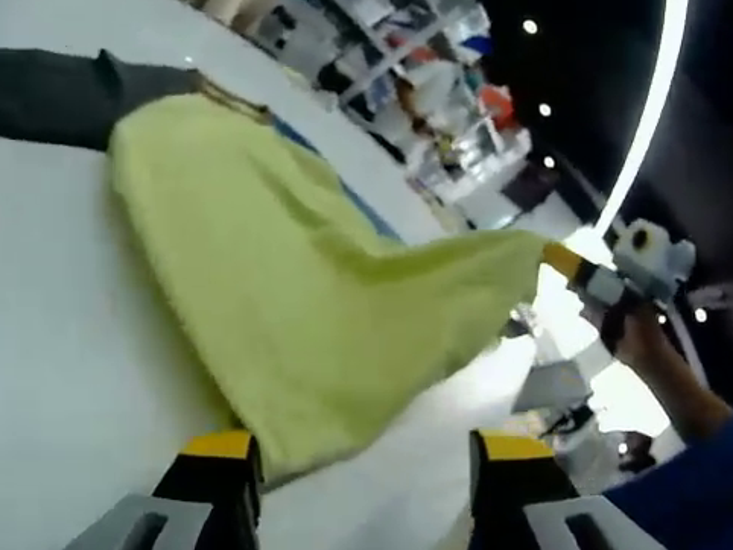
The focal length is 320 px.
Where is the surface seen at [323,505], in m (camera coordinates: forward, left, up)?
(0.127, 0.021, -0.111)

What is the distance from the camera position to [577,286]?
0.244 metres

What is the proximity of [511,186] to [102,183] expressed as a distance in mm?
2496

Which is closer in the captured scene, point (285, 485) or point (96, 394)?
point (96, 394)

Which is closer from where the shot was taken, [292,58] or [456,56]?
[292,58]

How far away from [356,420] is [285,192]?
0.209 m

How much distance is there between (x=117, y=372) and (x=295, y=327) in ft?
0.356

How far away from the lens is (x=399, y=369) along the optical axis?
20.5 centimetres

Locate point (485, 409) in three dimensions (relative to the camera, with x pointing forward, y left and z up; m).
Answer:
(0.388, -0.161, -0.179)

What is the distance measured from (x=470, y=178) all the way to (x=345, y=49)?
274.9 centimetres

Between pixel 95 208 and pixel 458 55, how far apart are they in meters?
3.154

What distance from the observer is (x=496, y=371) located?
564mm

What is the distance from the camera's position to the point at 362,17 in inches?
72.05

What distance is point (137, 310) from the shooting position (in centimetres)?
11.7

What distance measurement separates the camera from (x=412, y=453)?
210 millimetres

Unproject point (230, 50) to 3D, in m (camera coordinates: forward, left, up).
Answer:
(0.561, 0.307, 0.516)

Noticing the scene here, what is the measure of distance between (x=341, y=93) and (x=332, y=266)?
2.608 m

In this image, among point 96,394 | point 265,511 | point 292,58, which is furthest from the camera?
point 292,58

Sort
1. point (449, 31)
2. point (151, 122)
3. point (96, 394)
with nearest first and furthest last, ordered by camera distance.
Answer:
point (96, 394) → point (151, 122) → point (449, 31)

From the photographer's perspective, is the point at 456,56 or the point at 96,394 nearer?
the point at 96,394

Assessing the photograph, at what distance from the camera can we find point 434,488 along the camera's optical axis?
0.652 feet

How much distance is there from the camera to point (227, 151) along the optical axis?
0.847 ft

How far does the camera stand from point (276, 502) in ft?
0.366
